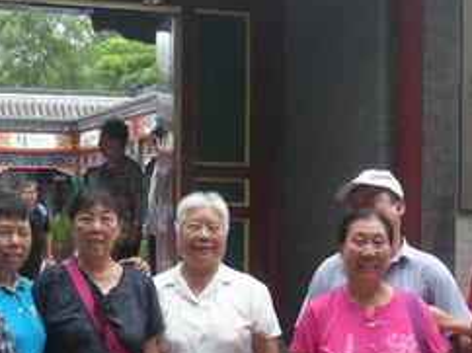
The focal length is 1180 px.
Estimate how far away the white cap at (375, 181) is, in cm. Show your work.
Edges: (338, 190), (403, 190)
True size ≈ 22.3 cm
Apparent size = 403 − 338 = 65 px
Depth = focal length × true size ÷ apparent size = 1180 × 22.3 ÷ 65 = 404.8 cm
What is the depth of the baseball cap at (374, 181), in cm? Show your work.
Edges: (338, 190), (404, 190)
True size ≈ 22.3 cm
Apparent size = 404 − 338 = 66 px
Depth = focal length × true size ÷ apparent size = 1180 × 22.3 ÷ 66 = 398.7 cm
